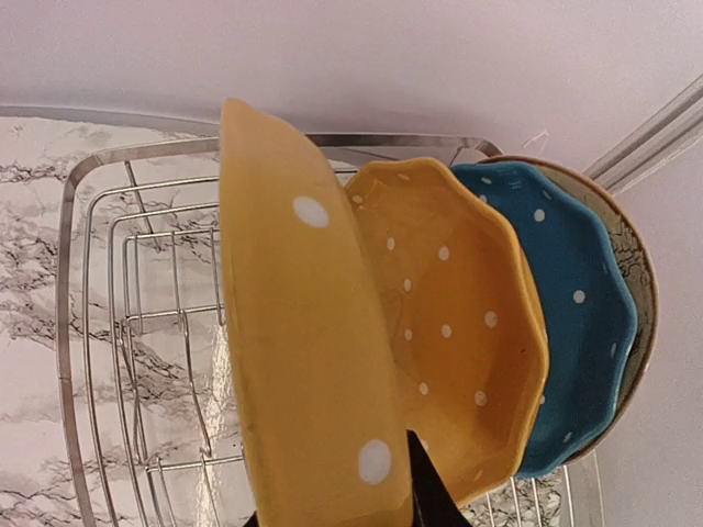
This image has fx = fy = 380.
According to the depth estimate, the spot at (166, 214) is 12 in from the camera.
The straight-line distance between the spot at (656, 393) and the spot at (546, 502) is 6 in.
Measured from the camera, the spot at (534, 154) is 14 in away.
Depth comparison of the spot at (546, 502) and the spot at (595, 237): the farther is the spot at (546, 502).
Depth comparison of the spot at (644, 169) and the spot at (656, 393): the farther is the spot at (644, 169).
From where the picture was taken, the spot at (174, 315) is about 11 in away.
